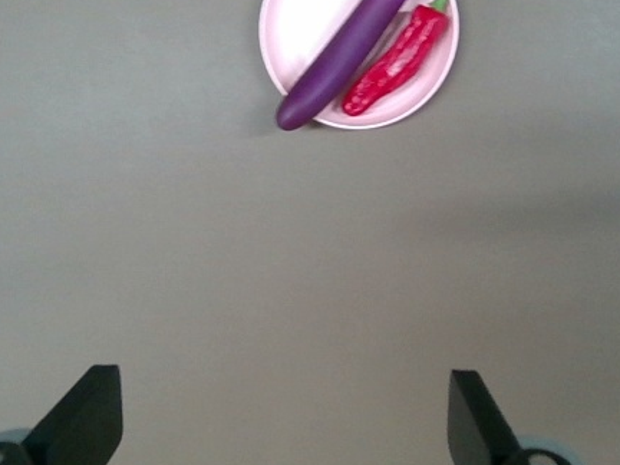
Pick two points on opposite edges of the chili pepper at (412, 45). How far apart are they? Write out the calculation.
Real size ≈ 3.5 cm
Edge pixels: (398, 35), (427, 56)
Apparent size = sqrt((427 - 398)^2 + (56 - 35)^2) = 36 px
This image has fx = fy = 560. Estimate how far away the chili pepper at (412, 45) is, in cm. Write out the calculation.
Depth = focal length * real size / apparent size = 560 * 3.5 / 36 = 54.4 cm
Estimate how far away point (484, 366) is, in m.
0.634
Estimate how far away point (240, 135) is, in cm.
60.9
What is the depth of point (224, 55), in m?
0.597
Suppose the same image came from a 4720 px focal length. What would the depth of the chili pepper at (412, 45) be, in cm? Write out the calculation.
Depth = focal length * real size / apparent size = 4720 * 3.5 / 36 = 458.9 cm
